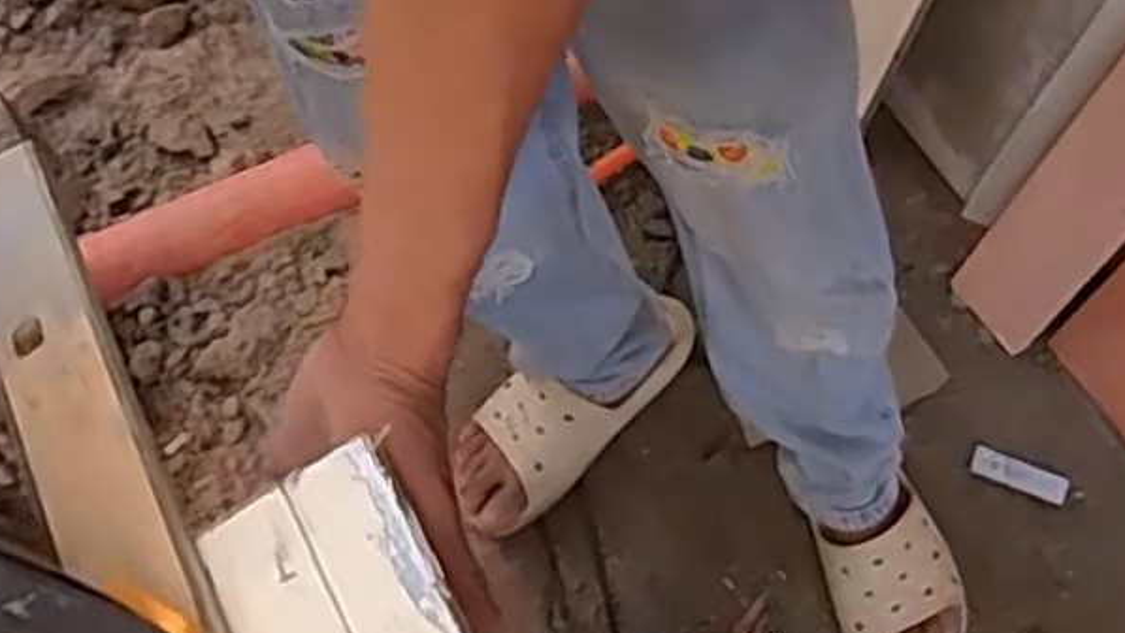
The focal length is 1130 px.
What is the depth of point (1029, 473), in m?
0.987
